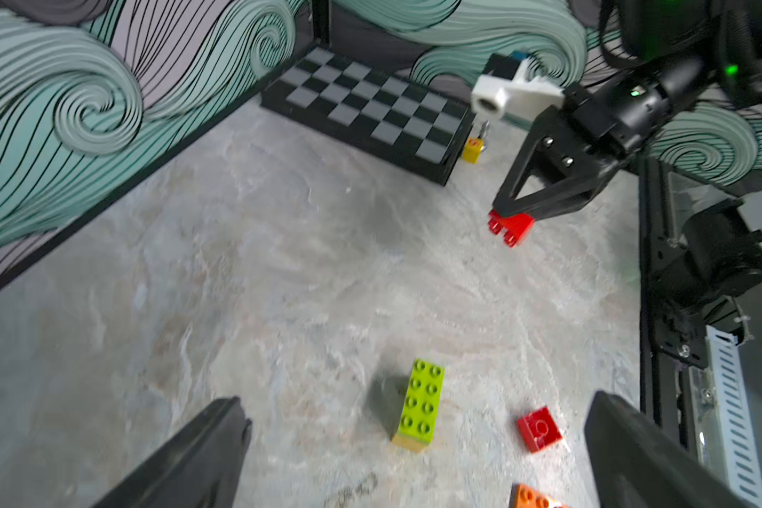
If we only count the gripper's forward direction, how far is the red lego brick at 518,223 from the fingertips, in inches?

In the gripper's forward direction, the gap from the tips to the red lego brick at 518,223 measures 7.7 in.

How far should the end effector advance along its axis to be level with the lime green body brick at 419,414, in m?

Moving straight along its axis, the tool tip reaches the level of the lime green body brick at 419,414 after 0.156 m.

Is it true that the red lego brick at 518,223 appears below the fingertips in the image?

No.

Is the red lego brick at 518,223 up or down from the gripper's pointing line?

In gripper coordinates, the vertical direction toward the red lego brick at 518,223 is down.

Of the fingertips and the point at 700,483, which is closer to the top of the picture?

The fingertips are closer to the top edge than the point at 700,483.

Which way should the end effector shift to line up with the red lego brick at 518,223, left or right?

The lateral correction needed for the red lego brick at 518,223 is to the right.

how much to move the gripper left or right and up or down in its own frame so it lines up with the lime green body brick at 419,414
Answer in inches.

The in-plane displacement from the gripper axis to the lime green body brick at 419,414 amounts to 0.2 in to the right and 8.8 in down.

